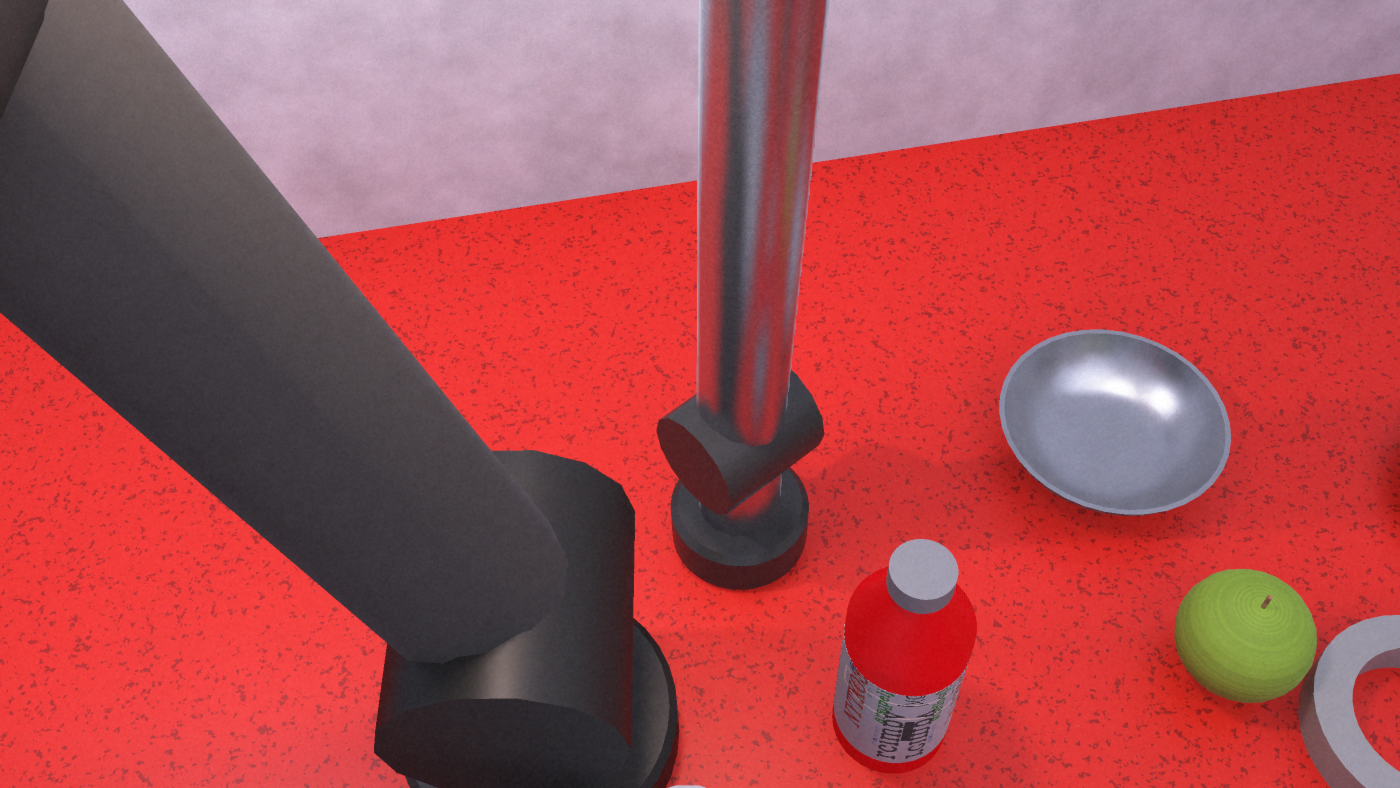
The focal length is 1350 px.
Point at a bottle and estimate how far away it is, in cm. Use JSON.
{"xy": [903, 659], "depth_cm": 60.3}
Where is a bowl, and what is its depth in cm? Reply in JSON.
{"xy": [1114, 422], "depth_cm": 82.2}
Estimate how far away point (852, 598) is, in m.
0.630
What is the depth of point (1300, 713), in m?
0.710
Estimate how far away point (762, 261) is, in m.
0.556
